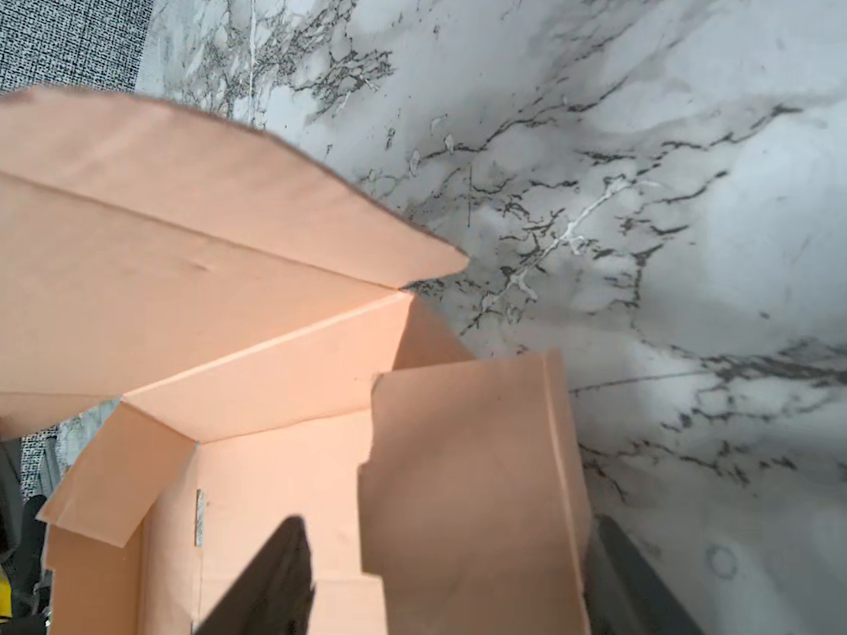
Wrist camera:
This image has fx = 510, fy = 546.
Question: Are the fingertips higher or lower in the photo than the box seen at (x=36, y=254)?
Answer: lower

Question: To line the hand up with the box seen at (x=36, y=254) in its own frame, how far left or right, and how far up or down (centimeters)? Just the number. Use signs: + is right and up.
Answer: [-7.2, 5.0]

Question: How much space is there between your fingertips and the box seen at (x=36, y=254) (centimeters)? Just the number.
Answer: 8.9

